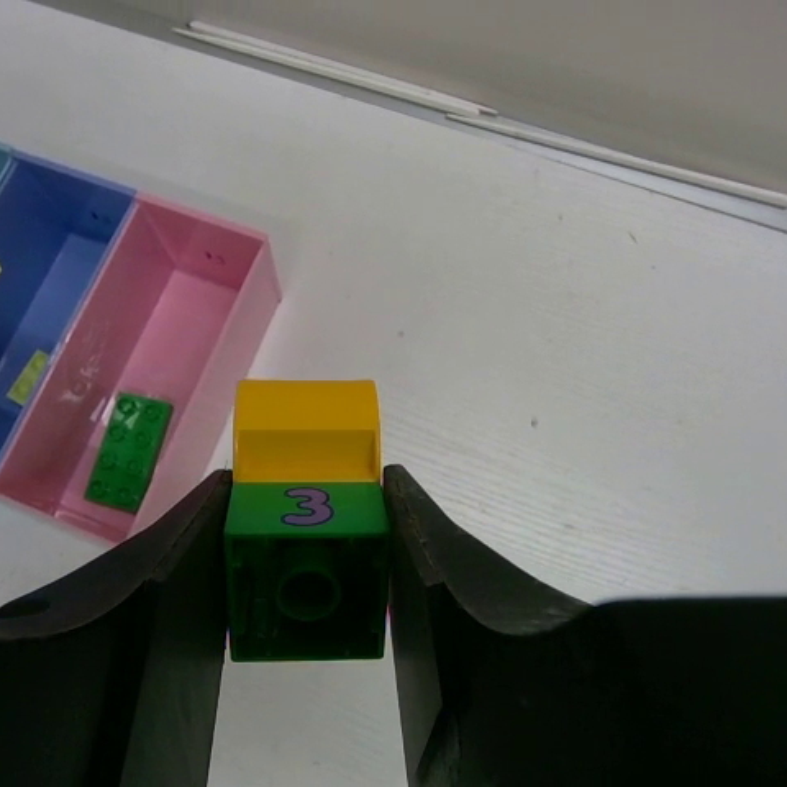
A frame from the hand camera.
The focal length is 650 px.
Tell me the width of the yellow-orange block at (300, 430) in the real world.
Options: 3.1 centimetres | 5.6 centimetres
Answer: 3.1 centimetres
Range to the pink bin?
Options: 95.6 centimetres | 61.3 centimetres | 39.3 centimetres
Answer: 39.3 centimetres
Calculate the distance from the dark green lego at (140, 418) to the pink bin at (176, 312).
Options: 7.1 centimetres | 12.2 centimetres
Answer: 7.1 centimetres
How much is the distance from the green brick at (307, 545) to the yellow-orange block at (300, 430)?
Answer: 2.8 centimetres.
